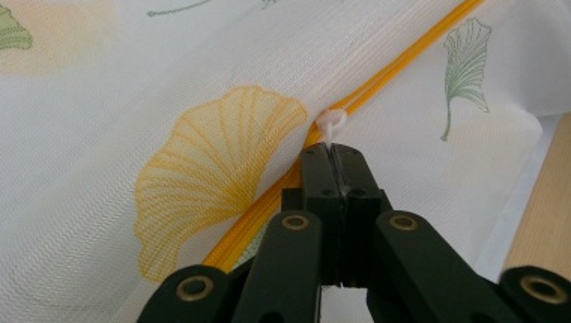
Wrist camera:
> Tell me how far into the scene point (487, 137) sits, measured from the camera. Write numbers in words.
Seventeen centimetres
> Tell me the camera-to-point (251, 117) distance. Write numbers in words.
Ten centimetres
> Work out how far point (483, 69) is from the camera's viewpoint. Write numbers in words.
Seventeen centimetres
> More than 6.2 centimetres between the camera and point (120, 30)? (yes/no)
Yes
